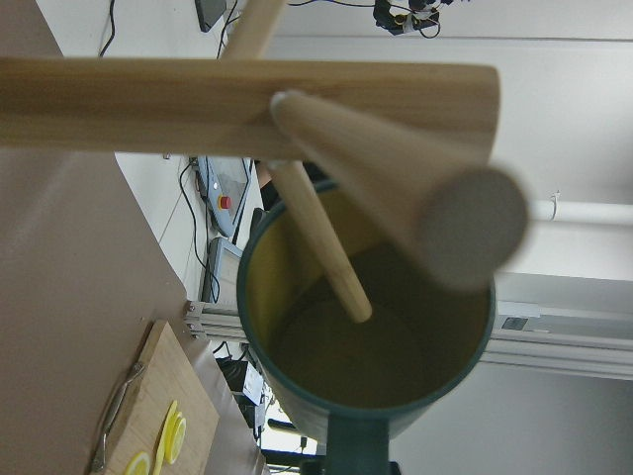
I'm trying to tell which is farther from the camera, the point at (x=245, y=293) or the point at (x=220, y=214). point at (x=220, y=214)
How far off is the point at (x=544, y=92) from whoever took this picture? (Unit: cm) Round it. 243
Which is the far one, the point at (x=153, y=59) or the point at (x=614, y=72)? point at (x=614, y=72)
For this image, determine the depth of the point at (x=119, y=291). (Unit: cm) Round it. 49
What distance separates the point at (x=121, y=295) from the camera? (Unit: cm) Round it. 50
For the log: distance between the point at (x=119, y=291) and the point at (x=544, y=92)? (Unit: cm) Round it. 255
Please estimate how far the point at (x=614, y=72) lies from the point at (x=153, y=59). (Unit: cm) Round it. 280
